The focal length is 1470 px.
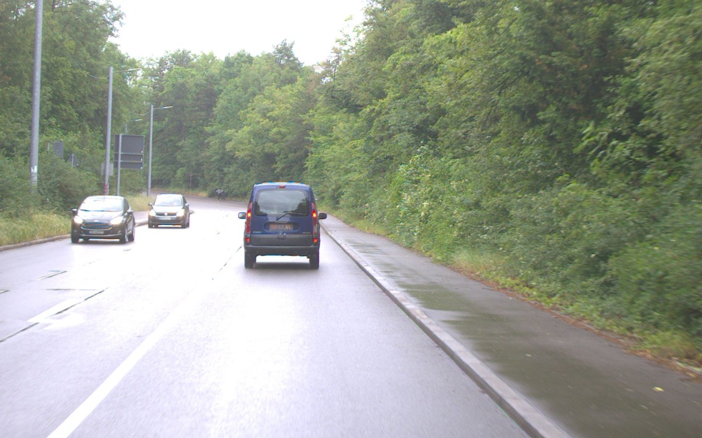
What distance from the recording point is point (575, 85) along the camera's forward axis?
19.8m

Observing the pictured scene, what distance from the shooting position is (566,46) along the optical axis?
20513mm

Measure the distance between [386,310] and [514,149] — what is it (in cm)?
1153

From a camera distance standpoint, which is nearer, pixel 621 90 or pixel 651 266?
pixel 651 266

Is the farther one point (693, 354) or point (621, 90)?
point (621, 90)

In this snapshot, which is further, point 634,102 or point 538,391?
point 634,102

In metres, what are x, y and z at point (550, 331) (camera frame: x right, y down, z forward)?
(2.23, 1.25, 16.50)

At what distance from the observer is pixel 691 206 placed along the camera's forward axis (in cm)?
1687

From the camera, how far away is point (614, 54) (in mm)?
19181

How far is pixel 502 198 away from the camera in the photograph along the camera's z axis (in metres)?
31.6

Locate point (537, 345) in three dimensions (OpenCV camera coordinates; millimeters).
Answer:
(1861, 1263, 14747)

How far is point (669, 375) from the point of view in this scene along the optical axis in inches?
496

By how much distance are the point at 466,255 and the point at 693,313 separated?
681 inches

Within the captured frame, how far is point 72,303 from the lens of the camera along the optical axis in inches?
793

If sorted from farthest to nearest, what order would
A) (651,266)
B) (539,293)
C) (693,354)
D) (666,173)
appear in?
(539,293)
(666,173)
(651,266)
(693,354)

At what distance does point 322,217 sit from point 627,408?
799 inches

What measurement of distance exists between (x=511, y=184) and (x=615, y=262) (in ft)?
44.6

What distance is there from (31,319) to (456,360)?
19.9 ft

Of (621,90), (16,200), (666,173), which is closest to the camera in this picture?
(666,173)

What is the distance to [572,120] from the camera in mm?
20236

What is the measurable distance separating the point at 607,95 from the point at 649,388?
899 cm

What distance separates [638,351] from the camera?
1437 centimetres

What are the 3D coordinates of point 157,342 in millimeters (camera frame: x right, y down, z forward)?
(-2030, 1286, 15428)
